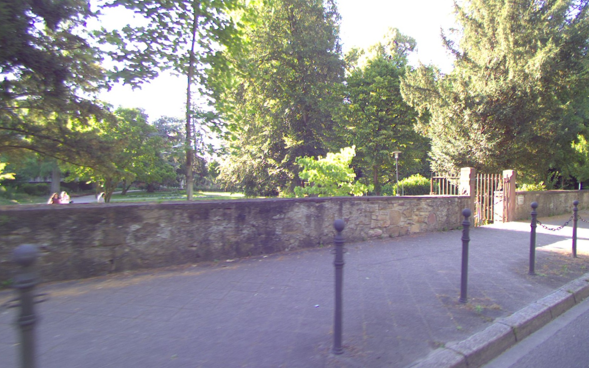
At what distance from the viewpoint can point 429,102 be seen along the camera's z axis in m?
14.3

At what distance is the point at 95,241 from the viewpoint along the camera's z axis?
4845mm

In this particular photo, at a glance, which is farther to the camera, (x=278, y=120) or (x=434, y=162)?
(x=278, y=120)

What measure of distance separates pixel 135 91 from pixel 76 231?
11.5 ft

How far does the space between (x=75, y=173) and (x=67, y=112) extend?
74.5 ft

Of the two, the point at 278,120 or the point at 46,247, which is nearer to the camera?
the point at 46,247

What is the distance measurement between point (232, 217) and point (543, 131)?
13759 millimetres

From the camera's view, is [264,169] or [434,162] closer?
[434,162]

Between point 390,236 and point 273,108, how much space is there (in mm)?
26292

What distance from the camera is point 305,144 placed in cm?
2577

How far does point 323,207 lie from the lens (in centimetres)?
701

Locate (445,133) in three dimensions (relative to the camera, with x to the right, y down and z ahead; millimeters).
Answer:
(6097, -1964, 14726)

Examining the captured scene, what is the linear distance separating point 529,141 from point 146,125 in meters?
35.3

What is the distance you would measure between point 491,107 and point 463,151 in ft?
6.06

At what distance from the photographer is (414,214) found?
8597 mm

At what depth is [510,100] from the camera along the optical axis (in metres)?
11.9

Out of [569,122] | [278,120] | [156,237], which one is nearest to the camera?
[156,237]

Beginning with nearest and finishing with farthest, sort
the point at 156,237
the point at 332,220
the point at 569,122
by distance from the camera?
the point at 156,237
the point at 332,220
the point at 569,122

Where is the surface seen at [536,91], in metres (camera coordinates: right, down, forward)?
(7.90, -2.92, 11.70)

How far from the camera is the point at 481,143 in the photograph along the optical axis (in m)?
13.4

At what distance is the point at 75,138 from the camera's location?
14048 millimetres

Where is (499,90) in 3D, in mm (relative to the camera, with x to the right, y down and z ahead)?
(6871, -3007, 12065)

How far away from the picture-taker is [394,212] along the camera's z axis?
8168 millimetres
